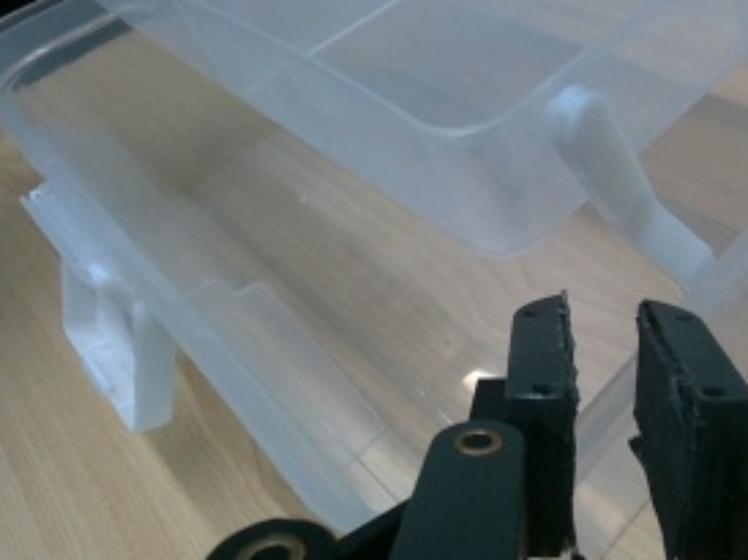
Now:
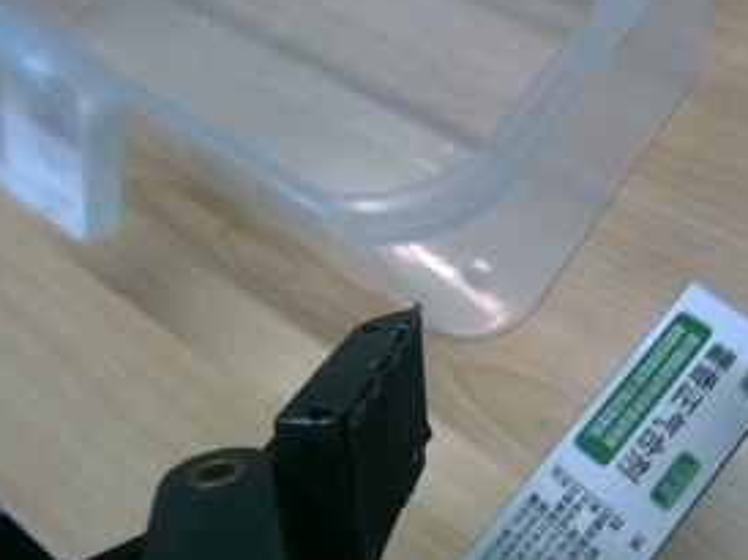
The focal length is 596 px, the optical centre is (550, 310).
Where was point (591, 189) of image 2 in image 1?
hidden
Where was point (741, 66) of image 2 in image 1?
out of view
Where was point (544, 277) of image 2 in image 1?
[592, 554]
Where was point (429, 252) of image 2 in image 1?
hidden
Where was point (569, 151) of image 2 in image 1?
hidden
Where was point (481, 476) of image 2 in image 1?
out of view
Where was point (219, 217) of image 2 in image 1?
hidden
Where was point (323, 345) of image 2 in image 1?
out of view
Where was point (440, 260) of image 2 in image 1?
hidden
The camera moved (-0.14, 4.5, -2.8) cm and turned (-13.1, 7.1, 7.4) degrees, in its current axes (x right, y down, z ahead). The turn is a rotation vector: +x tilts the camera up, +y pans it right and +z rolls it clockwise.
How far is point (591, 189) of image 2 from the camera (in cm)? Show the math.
In image 1: hidden, so can't triangulate
Estimated depth ≈ 24.4 cm
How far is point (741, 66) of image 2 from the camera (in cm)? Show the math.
In image 1: out of view, so can't triangulate
Estimated depth ≈ 26.1 cm
